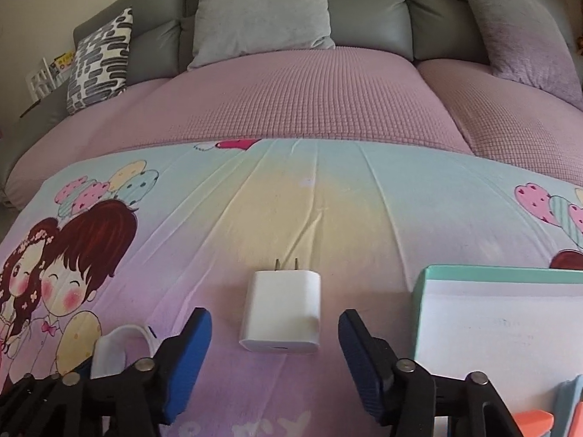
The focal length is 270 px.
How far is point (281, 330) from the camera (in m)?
0.129
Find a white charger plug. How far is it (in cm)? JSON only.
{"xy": [281, 312], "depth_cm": 13.6}
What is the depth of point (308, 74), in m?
0.405
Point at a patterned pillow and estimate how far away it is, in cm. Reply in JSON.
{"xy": [101, 59], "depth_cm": 65.2}
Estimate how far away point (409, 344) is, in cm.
13.0
